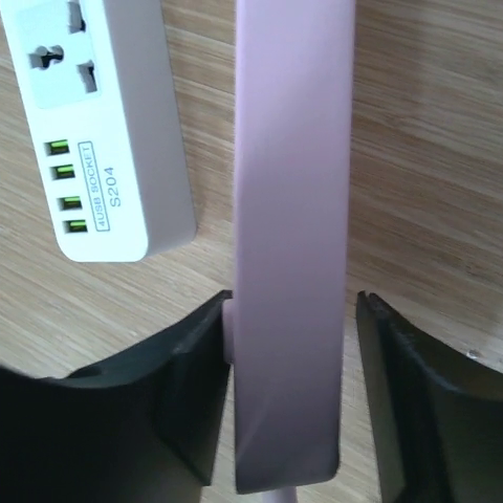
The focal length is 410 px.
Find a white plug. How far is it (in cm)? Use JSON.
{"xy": [91, 62], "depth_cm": 14.2}
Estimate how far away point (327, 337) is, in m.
0.101
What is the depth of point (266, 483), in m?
0.103
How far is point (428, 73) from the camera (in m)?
0.133
